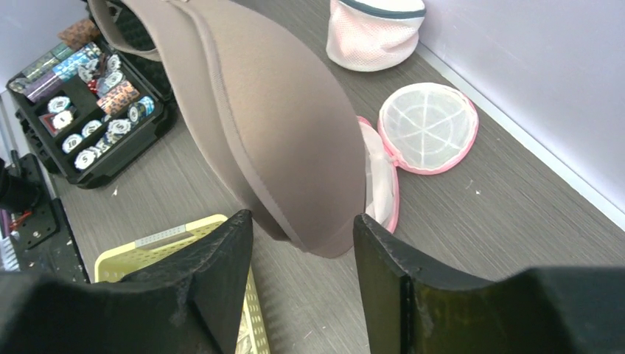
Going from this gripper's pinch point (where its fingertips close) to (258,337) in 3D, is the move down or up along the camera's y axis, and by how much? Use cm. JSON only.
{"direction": "down", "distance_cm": 19.1}

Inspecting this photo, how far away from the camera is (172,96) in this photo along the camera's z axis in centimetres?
58.0

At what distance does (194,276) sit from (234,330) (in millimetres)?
46

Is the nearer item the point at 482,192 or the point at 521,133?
the point at 482,192

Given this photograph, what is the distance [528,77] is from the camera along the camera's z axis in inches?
17.83

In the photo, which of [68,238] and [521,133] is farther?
[68,238]

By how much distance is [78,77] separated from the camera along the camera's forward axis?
24.69 inches

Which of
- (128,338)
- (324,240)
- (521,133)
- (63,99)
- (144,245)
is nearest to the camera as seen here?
(128,338)

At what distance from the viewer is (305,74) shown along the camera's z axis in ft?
0.480

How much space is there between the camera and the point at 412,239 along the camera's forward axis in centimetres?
47.6

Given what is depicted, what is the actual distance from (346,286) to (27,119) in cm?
66.8

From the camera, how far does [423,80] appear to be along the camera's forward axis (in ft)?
1.851

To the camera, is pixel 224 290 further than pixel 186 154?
No

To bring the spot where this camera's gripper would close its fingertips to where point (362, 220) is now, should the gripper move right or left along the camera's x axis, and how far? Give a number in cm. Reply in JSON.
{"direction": "right", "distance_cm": 2.5}

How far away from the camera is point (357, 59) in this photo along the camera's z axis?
538 mm

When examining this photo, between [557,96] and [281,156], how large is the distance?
476mm

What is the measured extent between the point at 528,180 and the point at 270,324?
441 millimetres

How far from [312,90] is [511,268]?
439 mm

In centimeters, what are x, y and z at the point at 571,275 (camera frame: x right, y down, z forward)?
(2.9, 1.0, 3.5)

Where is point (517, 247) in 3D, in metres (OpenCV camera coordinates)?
(0.296, 0.094, 0.448)

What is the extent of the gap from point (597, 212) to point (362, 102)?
384mm

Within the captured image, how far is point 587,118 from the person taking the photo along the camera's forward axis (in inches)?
16.31

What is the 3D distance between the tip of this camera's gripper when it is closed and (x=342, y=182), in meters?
0.029

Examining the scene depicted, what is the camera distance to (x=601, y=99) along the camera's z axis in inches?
15.15

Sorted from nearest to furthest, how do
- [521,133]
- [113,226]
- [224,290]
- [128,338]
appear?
[128,338], [224,290], [521,133], [113,226]

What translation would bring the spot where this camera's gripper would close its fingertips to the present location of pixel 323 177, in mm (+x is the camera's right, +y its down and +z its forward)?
(10, -20, 0)

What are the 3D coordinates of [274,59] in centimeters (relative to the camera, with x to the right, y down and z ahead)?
(-1.5, -5.3, 13.8)
